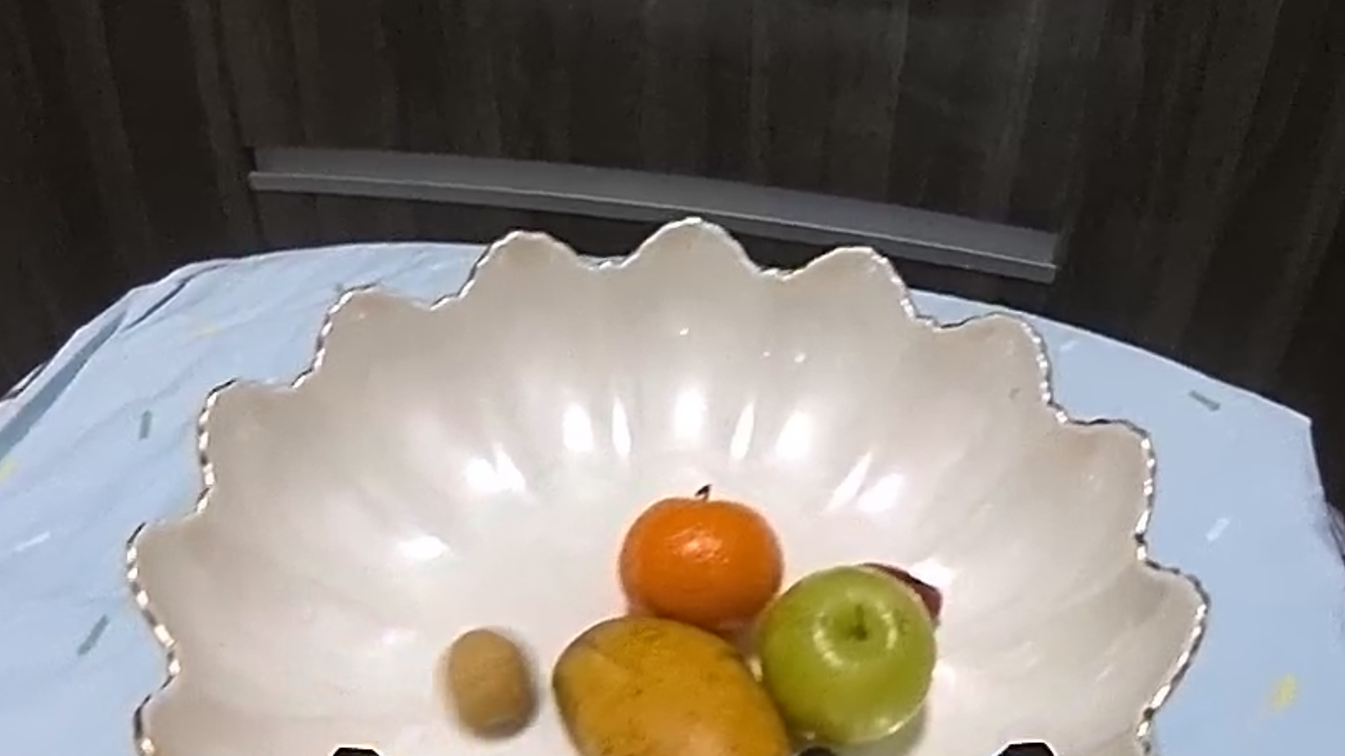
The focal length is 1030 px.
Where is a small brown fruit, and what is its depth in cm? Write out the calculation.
Location: (489, 683)
Endpoints: (471, 631), (506, 736)
Apparent span = √((506 − 471)² + (736 − 631)²) = 111 px
Real span ≈ 3.1 cm
Distance = focal length × real span / apparent span = 1030 × 3.1 / 111 = 28.8 cm
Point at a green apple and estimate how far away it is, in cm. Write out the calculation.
Location: (850, 649)
Endpoints: (808, 576), (897, 739)
Apparent span = √((897 − 808)² + (739 − 576)²) = 186 px
Real span ≈ 4.9 cm
Distance = focal length × real span / apparent span = 1030 × 4.9 / 186 = 27.1 cm
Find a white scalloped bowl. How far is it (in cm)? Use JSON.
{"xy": [510, 409], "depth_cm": 35.7}
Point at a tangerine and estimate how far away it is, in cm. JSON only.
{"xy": [695, 562], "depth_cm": 28.3}
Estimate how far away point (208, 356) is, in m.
0.413
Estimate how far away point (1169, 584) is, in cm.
25.0
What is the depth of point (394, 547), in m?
0.327
